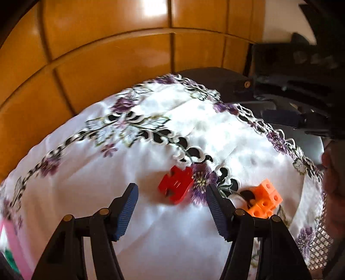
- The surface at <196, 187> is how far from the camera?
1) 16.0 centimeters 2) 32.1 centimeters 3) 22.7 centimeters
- 1) 16.0 centimeters
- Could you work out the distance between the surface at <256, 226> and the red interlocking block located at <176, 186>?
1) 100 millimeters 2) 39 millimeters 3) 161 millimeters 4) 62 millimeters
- 1) 100 millimeters
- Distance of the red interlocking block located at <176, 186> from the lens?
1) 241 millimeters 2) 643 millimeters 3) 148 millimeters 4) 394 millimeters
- 3) 148 millimeters
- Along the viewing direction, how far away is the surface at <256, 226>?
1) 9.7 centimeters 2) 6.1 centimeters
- 2) 6.1 centimeters
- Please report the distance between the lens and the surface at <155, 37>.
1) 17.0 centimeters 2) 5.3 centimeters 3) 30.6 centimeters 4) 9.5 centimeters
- 3) 30.6 centimeters
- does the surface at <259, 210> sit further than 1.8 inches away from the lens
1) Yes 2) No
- 1) Yes
